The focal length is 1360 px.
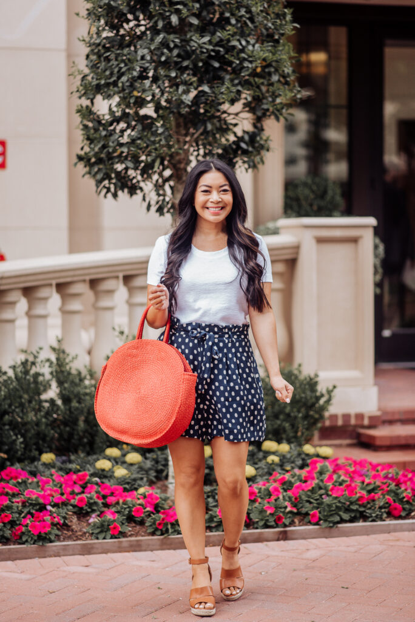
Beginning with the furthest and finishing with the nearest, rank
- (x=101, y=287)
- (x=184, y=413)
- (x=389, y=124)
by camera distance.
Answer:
(x=389, y=124) > (x=101, y=287) > (x=184, y=413)

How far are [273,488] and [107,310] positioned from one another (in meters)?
2.30

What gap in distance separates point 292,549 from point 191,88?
8.58 ft

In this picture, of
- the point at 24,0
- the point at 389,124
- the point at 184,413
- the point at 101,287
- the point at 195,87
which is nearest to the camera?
the point at 184,413

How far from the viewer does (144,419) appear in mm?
5558

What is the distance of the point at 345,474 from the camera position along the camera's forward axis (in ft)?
27.7

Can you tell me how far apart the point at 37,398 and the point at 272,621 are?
359 centimetres

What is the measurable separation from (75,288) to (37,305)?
0.97 feet

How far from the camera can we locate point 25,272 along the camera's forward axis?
9.11 meters

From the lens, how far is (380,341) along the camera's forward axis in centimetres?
1447

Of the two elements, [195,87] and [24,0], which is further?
[24,0]

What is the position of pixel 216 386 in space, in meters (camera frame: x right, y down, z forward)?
(0.04, 0.33, 5.88)

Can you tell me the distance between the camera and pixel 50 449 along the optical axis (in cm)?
908

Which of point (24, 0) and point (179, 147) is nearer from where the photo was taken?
point (179, 147)

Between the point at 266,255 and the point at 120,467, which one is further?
the point at 120,467

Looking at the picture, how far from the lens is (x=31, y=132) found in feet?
41.2

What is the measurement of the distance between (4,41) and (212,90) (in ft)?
16.7

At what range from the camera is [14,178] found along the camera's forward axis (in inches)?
495

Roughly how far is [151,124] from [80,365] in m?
2.26

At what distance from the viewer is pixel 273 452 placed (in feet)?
30.2

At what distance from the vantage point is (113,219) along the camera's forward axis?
12.8m

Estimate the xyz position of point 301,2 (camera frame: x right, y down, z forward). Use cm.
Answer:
(96, -316, 1395)

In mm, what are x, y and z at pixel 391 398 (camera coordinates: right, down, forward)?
(1526, 724, 11297)
